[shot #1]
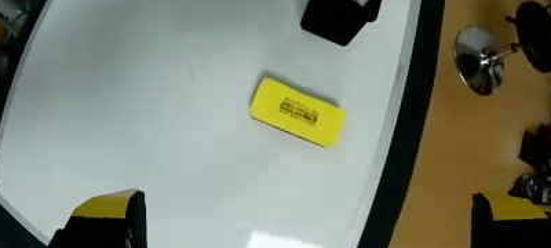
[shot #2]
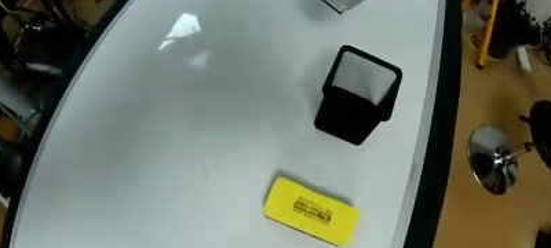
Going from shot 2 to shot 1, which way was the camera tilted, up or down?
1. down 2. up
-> 1
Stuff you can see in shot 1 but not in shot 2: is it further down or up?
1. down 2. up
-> 1
